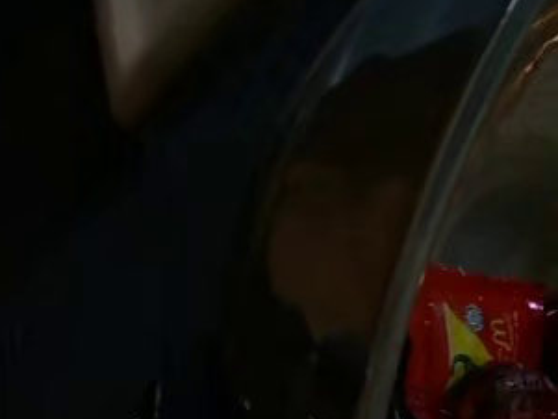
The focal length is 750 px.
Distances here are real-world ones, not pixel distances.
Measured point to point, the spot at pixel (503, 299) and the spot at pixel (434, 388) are 2.4 centimeters apart.
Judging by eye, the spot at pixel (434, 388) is 14.2 centimeters from the camera.
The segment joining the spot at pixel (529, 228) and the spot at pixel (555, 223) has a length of 0.6 centimeters.
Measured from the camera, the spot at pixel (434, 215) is 6.7 centimeters away.
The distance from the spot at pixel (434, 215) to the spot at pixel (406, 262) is 0.5 centimeters.
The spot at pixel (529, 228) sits 16.1 centimeters from the camera.
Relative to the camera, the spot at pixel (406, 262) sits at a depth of 6.7 centimeters.
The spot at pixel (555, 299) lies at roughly 16.0 centimeters from the camera.
